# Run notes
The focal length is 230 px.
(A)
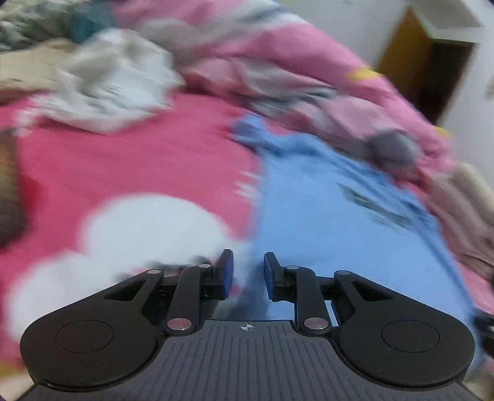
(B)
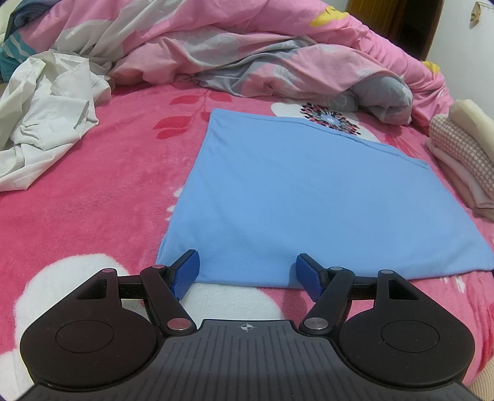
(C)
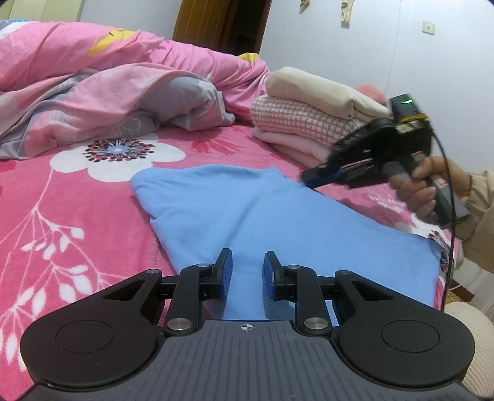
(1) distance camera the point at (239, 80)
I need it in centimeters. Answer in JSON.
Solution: {"estimate_cm": 70.8}
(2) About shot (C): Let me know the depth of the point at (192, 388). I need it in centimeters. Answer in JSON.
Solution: {"estimate_cm": 3.9}
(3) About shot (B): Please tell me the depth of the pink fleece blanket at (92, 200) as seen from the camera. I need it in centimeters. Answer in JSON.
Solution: {"estimate_cm": 17.1}
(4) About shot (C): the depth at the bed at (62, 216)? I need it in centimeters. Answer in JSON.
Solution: {"estimate_cm": 18.3}
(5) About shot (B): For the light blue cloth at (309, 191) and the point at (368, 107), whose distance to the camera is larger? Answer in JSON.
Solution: {"estimate": "point at (368, 107)"}
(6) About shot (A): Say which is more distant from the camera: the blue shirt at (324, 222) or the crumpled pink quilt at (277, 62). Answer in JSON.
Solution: {"estimate": "crumpled pink quilt"}
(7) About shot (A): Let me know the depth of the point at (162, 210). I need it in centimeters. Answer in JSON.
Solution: {"estimate_cm": 17.1}
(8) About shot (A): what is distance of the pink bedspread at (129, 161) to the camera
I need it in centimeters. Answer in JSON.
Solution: {"estimate_cm": 20.1}
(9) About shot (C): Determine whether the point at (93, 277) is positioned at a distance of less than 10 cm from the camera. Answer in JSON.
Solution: {"estimate": false}
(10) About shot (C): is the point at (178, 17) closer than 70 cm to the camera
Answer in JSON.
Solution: {"estimate": false}
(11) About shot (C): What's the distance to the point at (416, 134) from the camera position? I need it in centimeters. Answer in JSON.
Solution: {"estimate_cm": 22.6}
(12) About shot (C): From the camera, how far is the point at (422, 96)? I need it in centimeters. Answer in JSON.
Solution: {"estimate_cm": 98.0}
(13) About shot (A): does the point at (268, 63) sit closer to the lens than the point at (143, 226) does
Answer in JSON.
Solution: {"estimate": false}
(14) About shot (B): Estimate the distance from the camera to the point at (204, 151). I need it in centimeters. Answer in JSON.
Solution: {"estimate_cm": 25.5}
